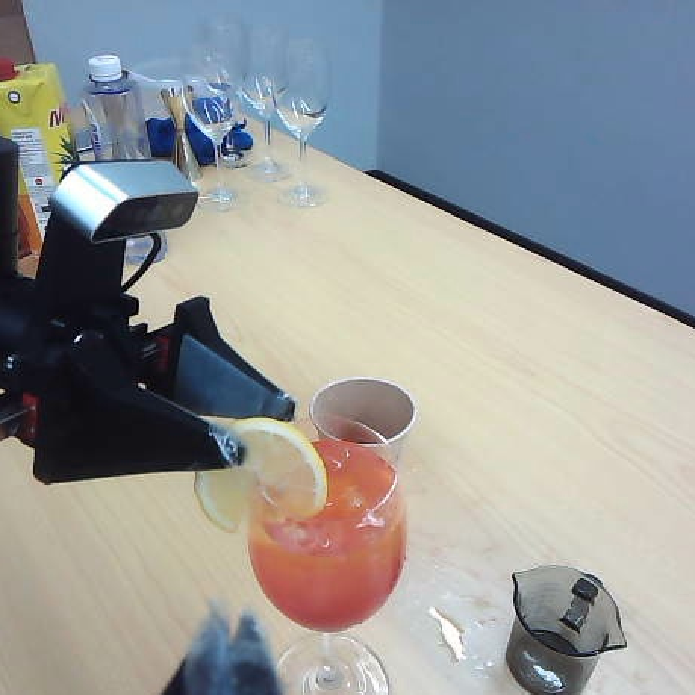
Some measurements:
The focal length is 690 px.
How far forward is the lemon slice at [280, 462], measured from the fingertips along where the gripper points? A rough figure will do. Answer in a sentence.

The forward distance from the fingertips along the gripper's pointing direction to the lemon slice at [280, 462] is 7 in.

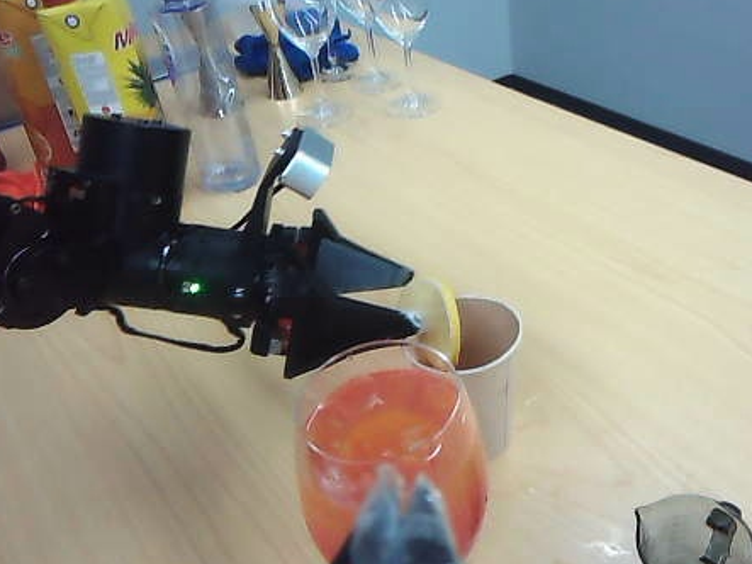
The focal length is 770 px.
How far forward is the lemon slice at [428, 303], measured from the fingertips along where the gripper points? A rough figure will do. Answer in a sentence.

The forward distance from the fingertips along the gripper's pointing direction to the lemon slice at [428, 303] is 13 in.

